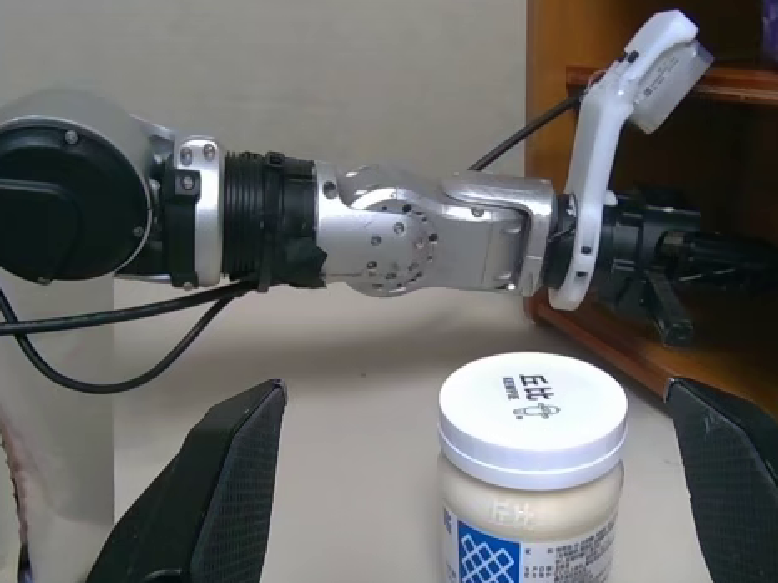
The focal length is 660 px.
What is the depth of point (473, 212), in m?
0.302
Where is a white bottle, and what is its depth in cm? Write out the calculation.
Position in the image: (530, 421)
Opposite edges: (443, 514), (615, 514)
Size in the image = 615 - 443 = 172 px
Physical size ≈ 5.2 cm
Distance from the camera = focal length · physical size / size in the image = 660 · 5.2 / 172 = 20.0 cm
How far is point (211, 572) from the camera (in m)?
0.073
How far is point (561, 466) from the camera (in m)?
0.179
